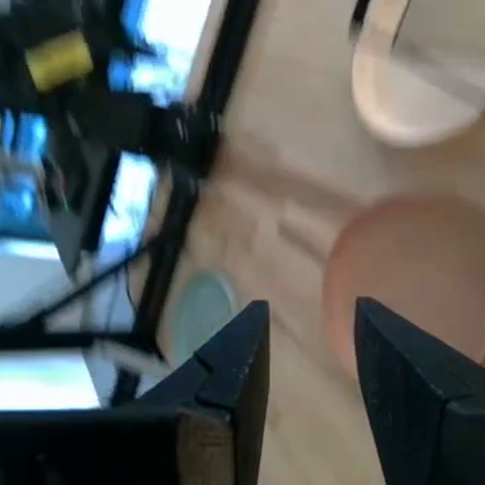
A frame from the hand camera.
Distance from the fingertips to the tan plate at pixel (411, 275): 32.6 centimetres.
